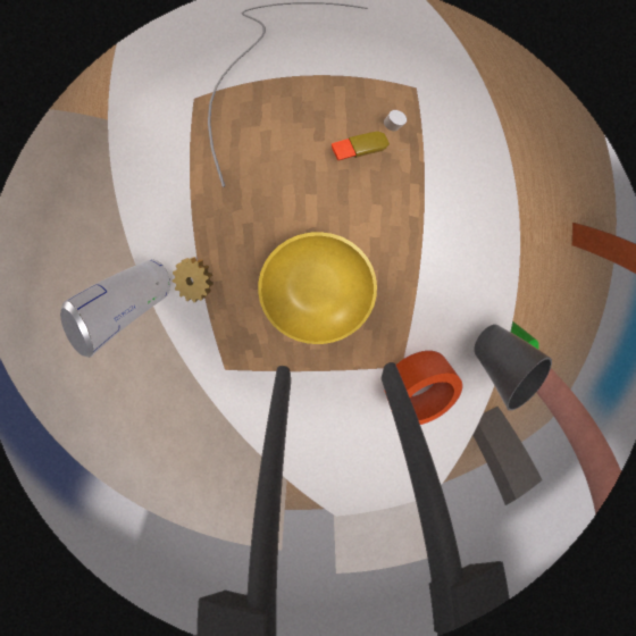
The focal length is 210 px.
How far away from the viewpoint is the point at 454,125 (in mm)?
127

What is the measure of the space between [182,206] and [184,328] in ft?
0.498

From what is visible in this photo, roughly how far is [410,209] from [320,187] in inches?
3.58

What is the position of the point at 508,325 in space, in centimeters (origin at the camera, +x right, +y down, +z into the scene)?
(30.2, 1.2, 24.1)

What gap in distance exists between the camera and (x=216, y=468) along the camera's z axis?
1.792 feet

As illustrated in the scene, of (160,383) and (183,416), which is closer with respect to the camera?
(160,383)

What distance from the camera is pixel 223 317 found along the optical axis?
9.09 inches

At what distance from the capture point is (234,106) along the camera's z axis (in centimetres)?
12.4

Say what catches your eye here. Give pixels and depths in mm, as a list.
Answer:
- bowl (317, 287): 212 mm
- plug (360, 145): 141 mm
- cap (394, 120): 123 mm
- can (113, 306): 119 mm
- gear (198, 276): 197 mm
- cup (511, 365): 172 mm

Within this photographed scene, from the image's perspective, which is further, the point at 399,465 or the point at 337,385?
the point at 399,465

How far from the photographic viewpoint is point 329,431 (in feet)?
1.085

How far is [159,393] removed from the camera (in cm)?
44.8

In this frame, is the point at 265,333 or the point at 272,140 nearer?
the point at 272,140

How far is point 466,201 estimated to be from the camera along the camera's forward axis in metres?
0.169

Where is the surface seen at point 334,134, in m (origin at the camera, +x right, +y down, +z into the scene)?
(0.015, -0.172, 0.146)

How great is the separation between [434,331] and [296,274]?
18.3 cm

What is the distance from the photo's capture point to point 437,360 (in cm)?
23.5

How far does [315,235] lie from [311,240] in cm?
1.4
